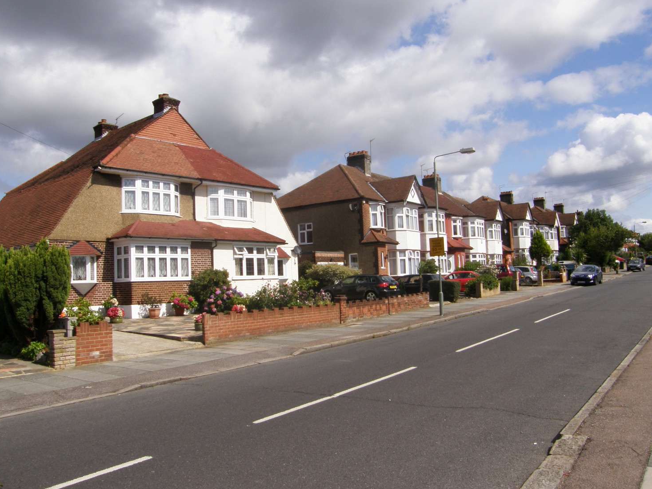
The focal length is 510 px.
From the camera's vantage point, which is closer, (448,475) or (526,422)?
(448,475)

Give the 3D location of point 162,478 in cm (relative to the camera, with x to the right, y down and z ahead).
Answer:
(-153, 218, 481)

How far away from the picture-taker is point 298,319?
56.8 ft

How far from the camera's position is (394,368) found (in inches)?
390

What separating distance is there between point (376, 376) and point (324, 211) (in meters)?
30.1

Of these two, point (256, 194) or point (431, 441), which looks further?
point (256, 194)

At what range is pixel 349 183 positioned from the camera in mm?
38911

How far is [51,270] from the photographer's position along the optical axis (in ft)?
37.5

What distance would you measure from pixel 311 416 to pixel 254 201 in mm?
22090

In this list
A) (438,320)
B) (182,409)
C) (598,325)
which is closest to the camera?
(182,409)

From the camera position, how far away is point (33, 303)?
448 inches

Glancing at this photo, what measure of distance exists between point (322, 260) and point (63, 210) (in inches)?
671

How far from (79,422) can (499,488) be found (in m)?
5.48

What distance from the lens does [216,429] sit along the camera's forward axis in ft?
20.7

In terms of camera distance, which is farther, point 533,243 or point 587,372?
point 533,243

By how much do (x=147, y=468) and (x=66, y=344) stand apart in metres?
7.12

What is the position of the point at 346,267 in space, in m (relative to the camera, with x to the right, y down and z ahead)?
(1.31, 1.46, 32.13)

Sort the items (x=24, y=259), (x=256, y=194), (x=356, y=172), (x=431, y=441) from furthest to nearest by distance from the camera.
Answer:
(x=356, y=172), (x=256, y=194), (x=24, y=259), (x=431, y=441)

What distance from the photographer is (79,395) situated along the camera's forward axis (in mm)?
8643

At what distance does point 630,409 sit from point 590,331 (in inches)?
320

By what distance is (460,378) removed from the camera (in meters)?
8.78

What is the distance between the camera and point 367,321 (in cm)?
2006

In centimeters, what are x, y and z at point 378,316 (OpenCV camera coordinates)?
(218, 301, 2159)
